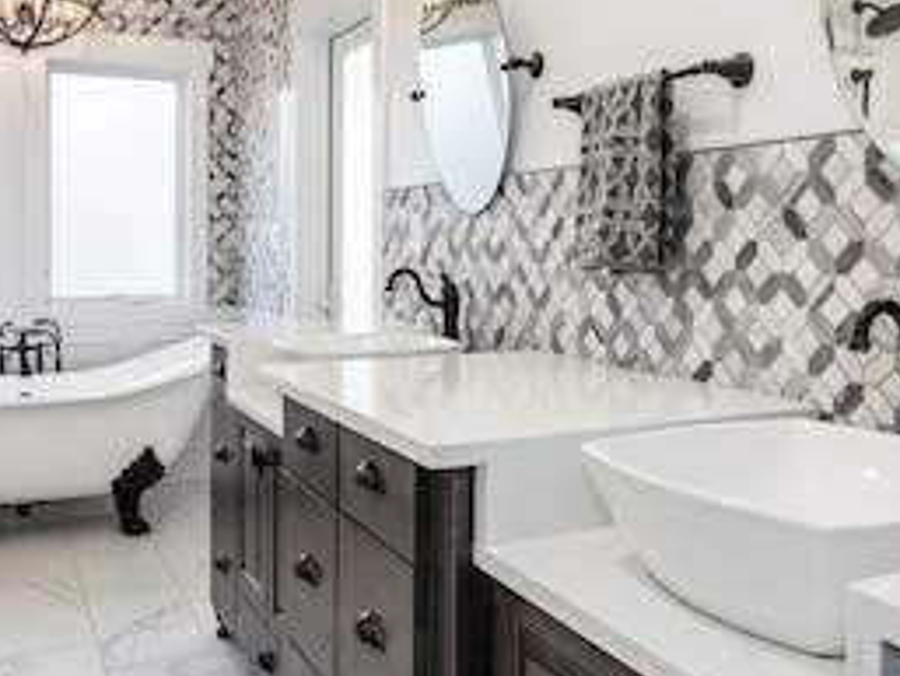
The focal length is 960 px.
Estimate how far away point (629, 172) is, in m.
1.912
